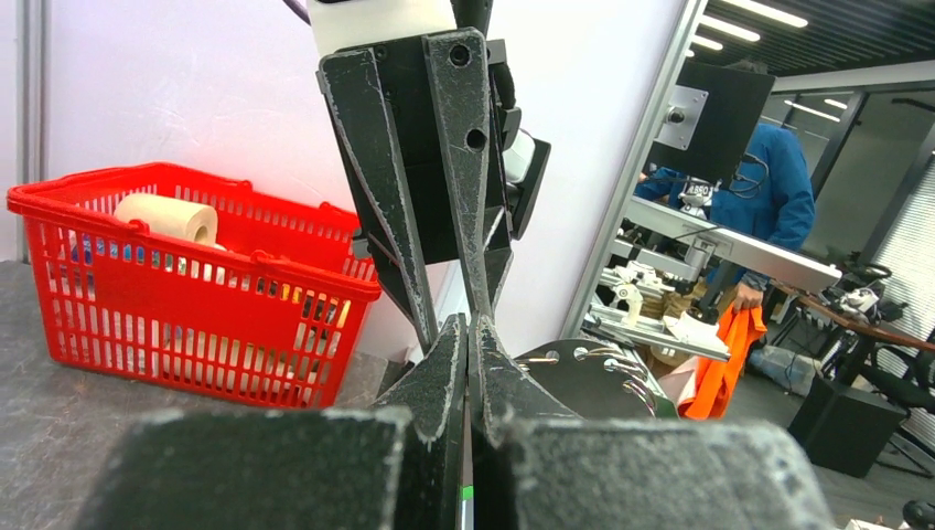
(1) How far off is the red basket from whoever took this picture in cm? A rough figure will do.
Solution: About 61 cm
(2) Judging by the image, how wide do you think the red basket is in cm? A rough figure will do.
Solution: About 41 cm
